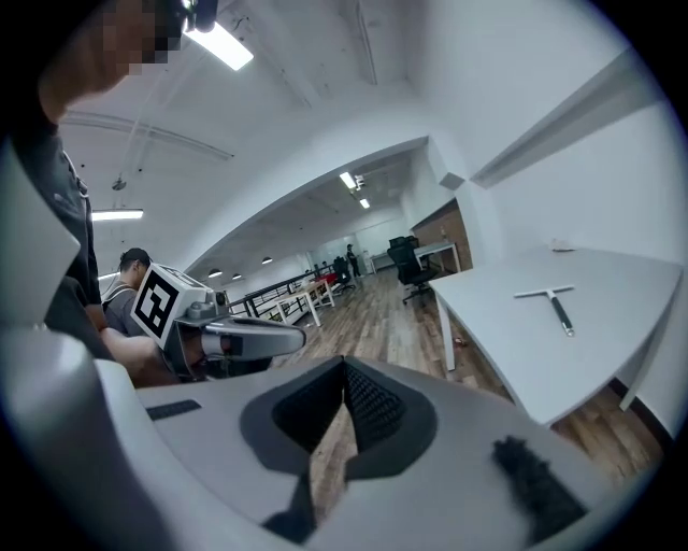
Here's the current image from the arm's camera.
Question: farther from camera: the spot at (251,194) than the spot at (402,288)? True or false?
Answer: False.

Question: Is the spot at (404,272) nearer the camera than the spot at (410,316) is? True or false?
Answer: False.

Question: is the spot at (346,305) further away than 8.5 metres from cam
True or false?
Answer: False.

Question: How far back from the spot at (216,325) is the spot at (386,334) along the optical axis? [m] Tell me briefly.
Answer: 1.86 metres, approximately.

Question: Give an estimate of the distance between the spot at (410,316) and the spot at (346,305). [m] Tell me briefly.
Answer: My estimate is 1.86 metres.

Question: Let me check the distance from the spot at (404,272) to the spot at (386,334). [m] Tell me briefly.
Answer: Close to 1.08 metres.

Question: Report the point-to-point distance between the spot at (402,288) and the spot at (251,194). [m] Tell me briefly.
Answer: I'd say 3.44 metres.

